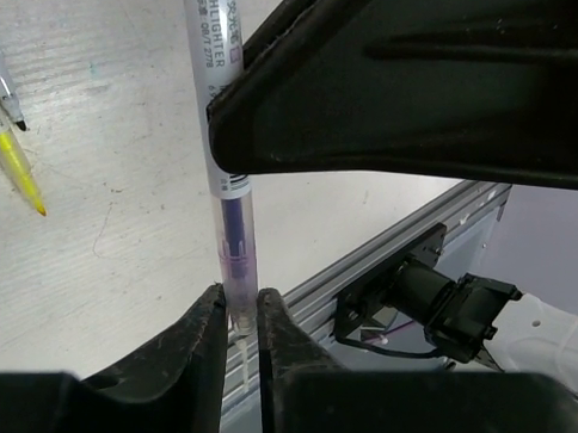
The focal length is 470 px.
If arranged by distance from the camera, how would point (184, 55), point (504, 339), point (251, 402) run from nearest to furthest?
point (184, 55)
point (504, 339)
point (251, 402)

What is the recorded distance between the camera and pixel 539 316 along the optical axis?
0.41 metres

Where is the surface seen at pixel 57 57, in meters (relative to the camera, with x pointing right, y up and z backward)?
(-0.099, 0.068, -0.197)

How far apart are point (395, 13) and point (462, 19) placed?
0.036ft

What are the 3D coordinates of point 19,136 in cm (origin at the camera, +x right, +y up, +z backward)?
(-11.7, 3.5, -19.8)

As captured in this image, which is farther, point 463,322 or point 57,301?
point 463,322

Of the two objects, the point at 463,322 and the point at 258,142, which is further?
the point at 463,322

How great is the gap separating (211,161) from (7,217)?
0.16 m

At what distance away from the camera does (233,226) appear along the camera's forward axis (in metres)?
0.11

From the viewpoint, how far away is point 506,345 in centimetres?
41.7

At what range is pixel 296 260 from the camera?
15.83 inches

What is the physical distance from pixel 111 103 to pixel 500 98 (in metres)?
0.19

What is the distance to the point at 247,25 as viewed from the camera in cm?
26.3

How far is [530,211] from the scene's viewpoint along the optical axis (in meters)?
0.73

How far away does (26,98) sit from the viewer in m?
0.20

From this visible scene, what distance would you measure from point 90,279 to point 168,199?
0.209 ft

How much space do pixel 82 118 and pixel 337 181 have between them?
0.735ft

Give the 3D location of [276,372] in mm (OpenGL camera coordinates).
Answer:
(-2, -26, -77)

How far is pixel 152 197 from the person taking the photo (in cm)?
26.3

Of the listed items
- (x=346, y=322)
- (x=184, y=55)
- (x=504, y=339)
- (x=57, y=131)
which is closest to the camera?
(x=57, y=131)

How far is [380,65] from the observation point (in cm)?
8.1

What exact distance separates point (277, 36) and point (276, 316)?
62mm

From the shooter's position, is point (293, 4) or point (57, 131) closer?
point (293, 4)
